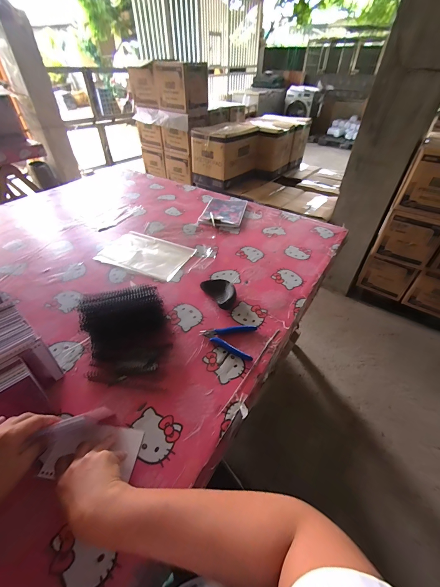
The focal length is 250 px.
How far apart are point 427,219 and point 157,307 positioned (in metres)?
1.453

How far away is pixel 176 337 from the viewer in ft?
1.821

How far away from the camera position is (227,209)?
993 mm

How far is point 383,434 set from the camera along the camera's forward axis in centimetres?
115.7

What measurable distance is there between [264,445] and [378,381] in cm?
70.9

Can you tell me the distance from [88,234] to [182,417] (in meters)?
0.720

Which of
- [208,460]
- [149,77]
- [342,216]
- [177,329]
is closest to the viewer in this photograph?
[208,460]

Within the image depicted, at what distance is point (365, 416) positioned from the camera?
49.14 inches

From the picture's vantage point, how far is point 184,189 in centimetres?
117.3

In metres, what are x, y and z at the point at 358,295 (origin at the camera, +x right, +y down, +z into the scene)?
(1.010, 0.018, 1.854)

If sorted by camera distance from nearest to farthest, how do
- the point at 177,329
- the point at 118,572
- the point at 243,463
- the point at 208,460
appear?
the point at 118,572 < the point at 208,460 < the point at 177,329 < the point at 243,463

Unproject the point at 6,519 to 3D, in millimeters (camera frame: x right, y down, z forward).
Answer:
(-282, 297, 334)

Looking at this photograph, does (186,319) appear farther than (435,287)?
No

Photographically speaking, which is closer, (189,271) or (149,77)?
(189,271)

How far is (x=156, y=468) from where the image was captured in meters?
0.381

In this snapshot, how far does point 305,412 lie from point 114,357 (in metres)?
1.143

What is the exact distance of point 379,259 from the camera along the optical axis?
1.595m

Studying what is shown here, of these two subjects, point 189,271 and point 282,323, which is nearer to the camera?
point 282,323

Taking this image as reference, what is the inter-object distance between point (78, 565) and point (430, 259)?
5.885 ft

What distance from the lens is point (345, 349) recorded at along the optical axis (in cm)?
153.3

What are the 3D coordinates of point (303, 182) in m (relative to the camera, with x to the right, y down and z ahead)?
(0.718, -0.957, 2.189)

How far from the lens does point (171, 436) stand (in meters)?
0.413

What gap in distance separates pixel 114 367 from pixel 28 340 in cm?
15.5
